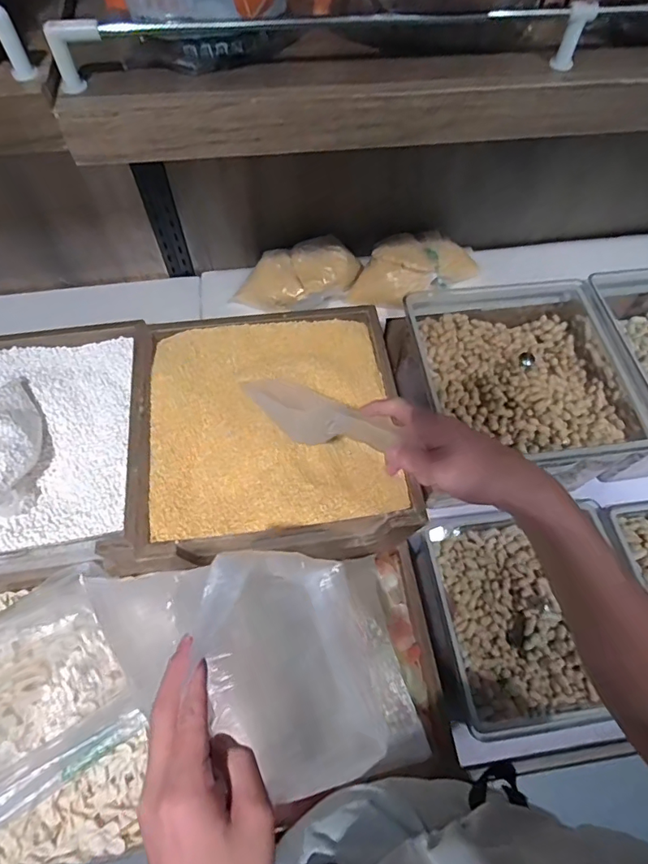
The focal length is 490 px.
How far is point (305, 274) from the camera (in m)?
0.737
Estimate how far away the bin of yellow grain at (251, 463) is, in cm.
67.8
